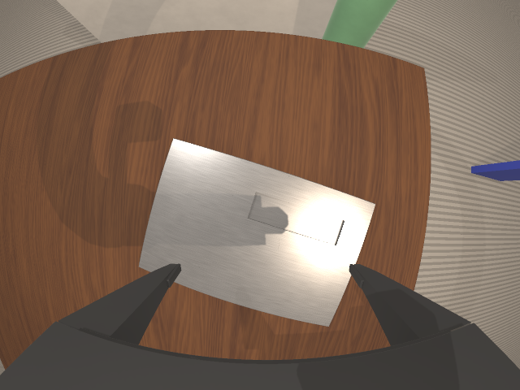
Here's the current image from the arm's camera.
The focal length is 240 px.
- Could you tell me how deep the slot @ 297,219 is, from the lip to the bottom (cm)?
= 0.4
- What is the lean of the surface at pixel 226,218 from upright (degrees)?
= 90
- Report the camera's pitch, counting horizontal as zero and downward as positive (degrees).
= 90
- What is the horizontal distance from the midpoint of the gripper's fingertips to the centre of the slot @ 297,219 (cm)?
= 3.4
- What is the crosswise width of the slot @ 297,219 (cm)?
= 2.4
